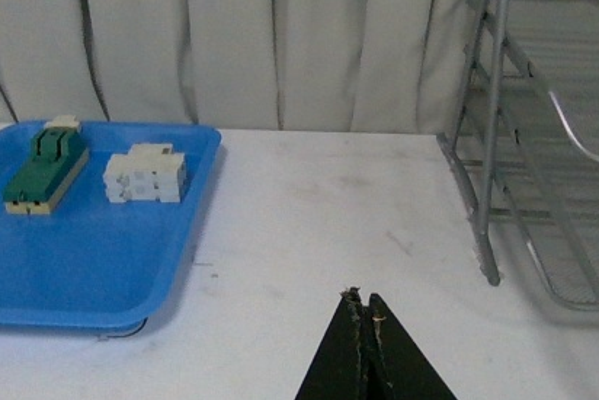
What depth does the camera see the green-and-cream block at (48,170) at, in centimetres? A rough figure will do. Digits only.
61
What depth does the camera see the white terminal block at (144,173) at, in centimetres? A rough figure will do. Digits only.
60
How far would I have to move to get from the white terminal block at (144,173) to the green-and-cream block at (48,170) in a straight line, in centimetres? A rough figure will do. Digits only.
10
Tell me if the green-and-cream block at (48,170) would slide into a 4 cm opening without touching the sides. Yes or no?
no
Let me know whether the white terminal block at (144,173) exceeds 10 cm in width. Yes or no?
no
